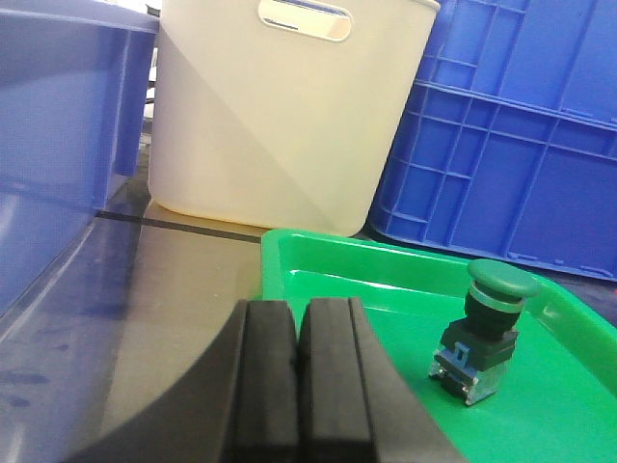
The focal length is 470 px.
3D dist the spot at pixel (566, 273) to the green tray at (386, 290) ... 0.27 metres
the green tray at (386, 290) depth estimate ... 0.39 metres
excess range of the spot at pixel (566, 273) relative to the spot at pixel (466, 421) ... 0.28 metres
3D distance between the spot at pixel (474, 204) and the spot at pixel (466, 421) ... 0.28 metres
the spot at pixel (93, 86) depth (from camera) ... 0.32 metres
the spot at pixel (420, 133) rearward offset from the spot at pixel (363, 446) ... 0.40 metres
